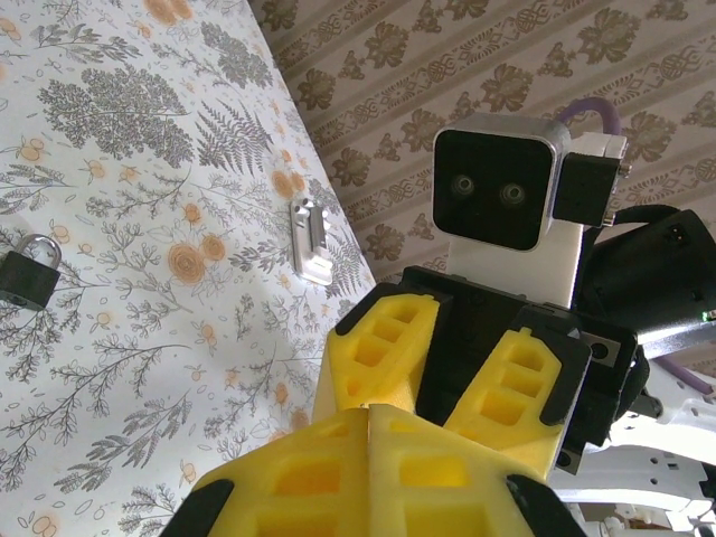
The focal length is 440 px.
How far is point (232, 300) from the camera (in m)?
0.435
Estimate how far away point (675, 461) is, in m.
0.379
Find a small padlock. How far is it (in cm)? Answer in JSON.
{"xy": [25, 274], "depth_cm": 27.2}
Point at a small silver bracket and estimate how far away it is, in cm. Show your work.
Location: (310, 238)
Endpoints: (305, 198), (314, 281)
Size in pixels = √((314 − 305)² + (281 − 198)²) = 83 px
True size ≈ 11.2 cm
Distance = focal length × true size ÷ size in pixels = 440 × 11.2 ÷ 83 = 59.4 cm
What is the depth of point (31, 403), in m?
0.264
